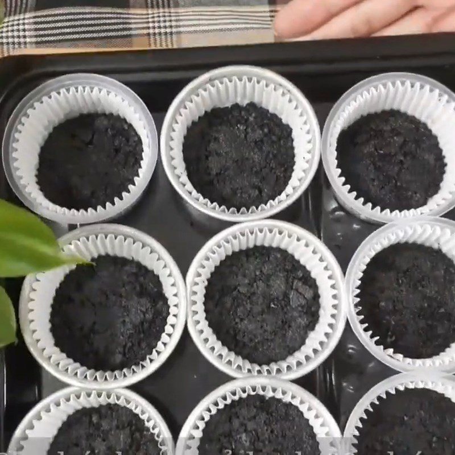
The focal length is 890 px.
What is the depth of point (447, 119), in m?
0.386
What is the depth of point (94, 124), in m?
0.393
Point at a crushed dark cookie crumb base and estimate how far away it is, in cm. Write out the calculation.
Pixel: (108, 314)
Edges: (55, 344), (161, 283)
Span in pixels = √((161 − 55)² + (344 − 283)²) = 122 px
Physical span ≈ 5.1 cm
Distance from the camera = focal length × physical span ÷ span in pixels = 890 × 5.1 ÷ 122 = 37.2 cm
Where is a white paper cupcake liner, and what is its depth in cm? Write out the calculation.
Pixel: (52, 280)
Edges: (37, 360), (164, 249)
Span in pixels = √((164 − 37)² + (360 − 249)²) = 169 px
Physical span ≈ 6.9 cm
Distance from the camera = focal length × physical span ÷ span in pixels = 890 × 6.9 ÷ 169 = 36.3 cm
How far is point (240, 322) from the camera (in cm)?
37.6
